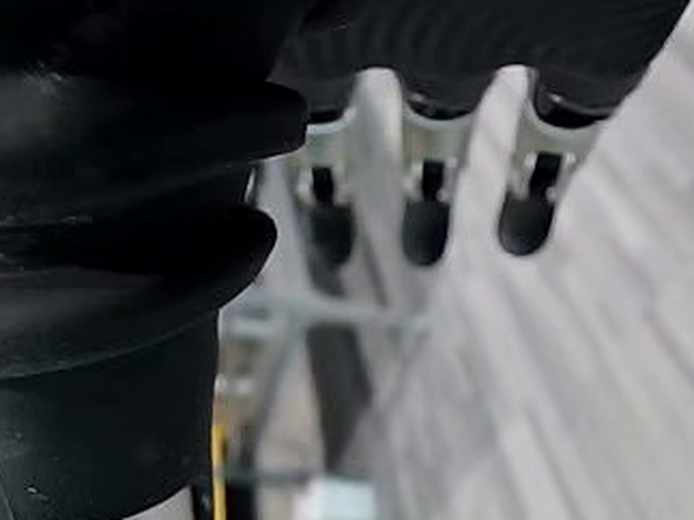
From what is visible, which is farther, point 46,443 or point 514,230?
point 514,230

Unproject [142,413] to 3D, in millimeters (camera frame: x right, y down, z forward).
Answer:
(-22, 17, 70)

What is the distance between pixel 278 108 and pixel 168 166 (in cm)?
1.6

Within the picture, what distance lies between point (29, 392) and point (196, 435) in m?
0.026

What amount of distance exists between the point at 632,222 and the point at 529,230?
0.793 meters

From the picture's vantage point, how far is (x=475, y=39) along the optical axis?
0.316 feet

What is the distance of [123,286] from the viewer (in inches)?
2.44

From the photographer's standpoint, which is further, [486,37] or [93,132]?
[486,37]

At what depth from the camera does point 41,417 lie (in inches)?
2.53

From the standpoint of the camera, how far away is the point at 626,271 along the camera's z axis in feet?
2.931

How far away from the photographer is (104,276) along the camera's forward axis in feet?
0.202

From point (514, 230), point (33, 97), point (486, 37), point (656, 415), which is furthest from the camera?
point (656, 415)

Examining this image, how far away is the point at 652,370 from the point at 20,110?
879 mm

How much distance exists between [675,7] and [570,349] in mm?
923

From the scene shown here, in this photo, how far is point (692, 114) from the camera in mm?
855

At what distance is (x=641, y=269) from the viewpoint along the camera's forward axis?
2.854 feet

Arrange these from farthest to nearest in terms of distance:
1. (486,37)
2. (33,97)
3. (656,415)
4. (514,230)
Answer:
(656,415) > (514,230) > (486,37) > (33,97)

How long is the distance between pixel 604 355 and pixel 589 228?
0.193 m

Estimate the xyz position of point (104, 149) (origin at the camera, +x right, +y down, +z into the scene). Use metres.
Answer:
(-0.020, -0.009, 0.055)

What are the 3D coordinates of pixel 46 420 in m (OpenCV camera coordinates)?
(-0.031, 0.016, 0.065)

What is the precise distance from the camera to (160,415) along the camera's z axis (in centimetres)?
7.2

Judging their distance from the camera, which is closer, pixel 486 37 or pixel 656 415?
pixel 486 37

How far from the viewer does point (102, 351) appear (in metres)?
0.061
